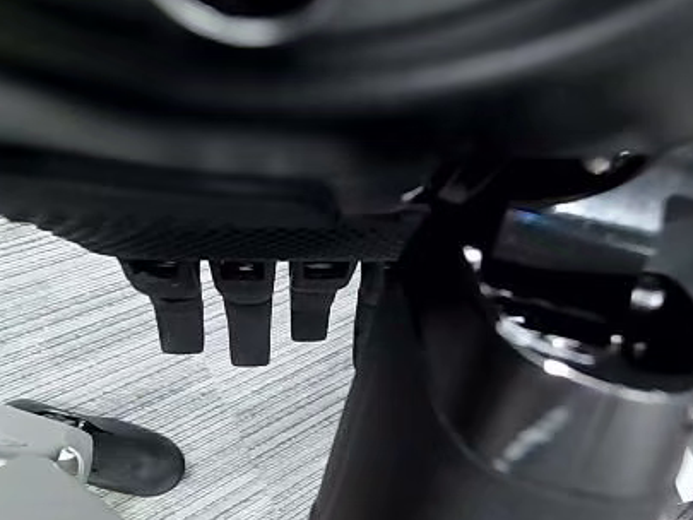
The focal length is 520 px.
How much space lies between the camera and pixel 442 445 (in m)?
0.063

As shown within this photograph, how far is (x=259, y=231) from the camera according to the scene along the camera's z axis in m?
0.083

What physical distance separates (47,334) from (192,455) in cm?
19.2

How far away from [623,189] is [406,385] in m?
0.035

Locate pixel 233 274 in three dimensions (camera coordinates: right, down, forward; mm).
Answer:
(-28, 4, 127)

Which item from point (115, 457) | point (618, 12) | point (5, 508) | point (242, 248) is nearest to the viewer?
point (618, 12)

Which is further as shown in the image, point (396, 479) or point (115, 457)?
point (115, 457)

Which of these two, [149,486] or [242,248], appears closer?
[242,248]

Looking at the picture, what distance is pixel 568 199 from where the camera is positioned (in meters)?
0.063

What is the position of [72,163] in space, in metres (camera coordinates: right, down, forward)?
(-0.030, -0.010, 0.057)

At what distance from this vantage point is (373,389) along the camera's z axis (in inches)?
2.85

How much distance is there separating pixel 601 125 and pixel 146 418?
54.4cm

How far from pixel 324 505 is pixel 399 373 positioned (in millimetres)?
32

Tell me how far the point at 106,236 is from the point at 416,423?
5.5 centimetres

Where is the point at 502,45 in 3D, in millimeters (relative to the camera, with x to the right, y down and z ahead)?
(14, -19, 50)

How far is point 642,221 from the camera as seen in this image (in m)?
0.064

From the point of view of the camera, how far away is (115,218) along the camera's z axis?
2.83 inches

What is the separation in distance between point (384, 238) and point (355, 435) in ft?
0.099

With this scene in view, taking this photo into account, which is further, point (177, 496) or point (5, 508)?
point (177, 496)

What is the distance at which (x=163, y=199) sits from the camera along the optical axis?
64mm

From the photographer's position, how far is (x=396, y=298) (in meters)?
0.070

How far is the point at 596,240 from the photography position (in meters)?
0.064

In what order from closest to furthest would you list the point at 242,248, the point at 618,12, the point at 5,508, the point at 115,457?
the point at 618,12, the point at 242,248, the point at 5,508, the point at 115,457
